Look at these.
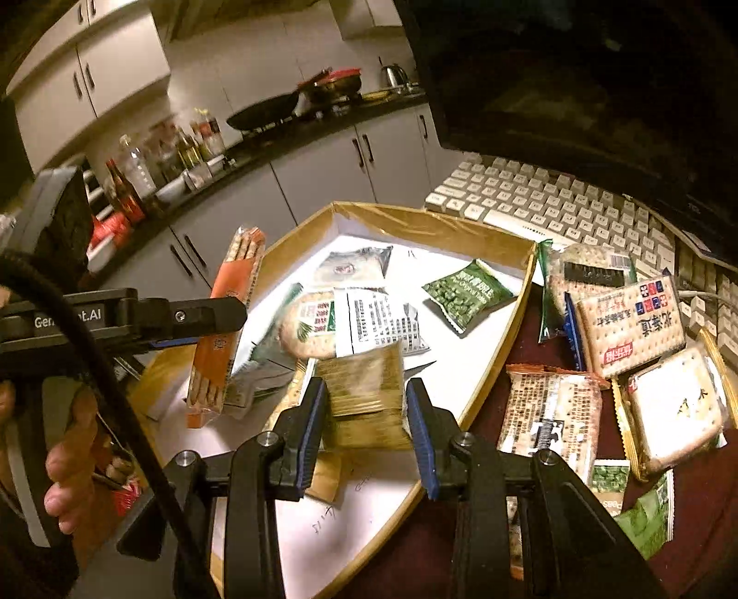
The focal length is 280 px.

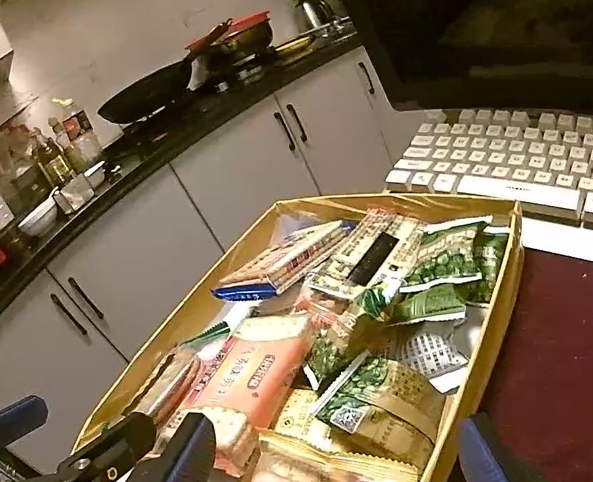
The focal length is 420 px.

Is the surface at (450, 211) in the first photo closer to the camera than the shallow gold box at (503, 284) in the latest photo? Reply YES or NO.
NO
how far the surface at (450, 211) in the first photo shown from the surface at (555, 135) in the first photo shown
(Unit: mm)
159mm
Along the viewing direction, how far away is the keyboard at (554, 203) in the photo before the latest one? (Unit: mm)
223mm
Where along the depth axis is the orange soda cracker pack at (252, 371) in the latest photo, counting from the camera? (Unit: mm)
216mm
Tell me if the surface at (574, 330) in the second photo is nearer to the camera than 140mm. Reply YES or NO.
NO
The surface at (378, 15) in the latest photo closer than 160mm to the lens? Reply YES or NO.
NO
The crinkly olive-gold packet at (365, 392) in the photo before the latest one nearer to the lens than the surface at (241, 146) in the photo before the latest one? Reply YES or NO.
YES
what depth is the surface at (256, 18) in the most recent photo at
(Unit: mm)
1233mm
